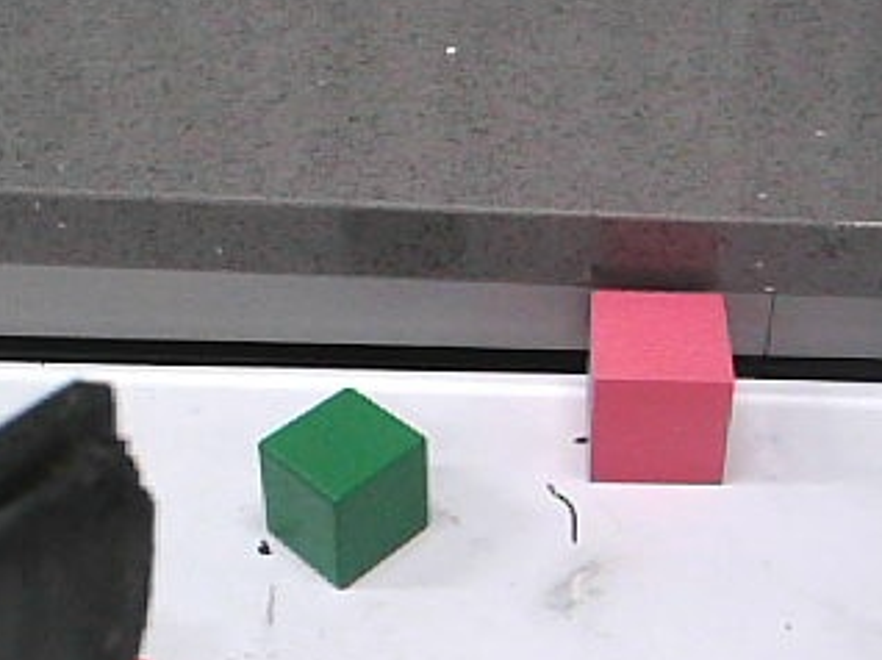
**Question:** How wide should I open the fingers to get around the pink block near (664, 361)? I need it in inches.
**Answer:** around 2.3in

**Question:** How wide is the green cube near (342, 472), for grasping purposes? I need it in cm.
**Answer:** around 7.0cm

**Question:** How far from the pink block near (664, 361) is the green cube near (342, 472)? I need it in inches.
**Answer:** around 5.5in

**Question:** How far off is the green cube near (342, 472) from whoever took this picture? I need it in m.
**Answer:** around 0.526m

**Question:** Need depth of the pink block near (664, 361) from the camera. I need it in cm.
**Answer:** around 57.2cm

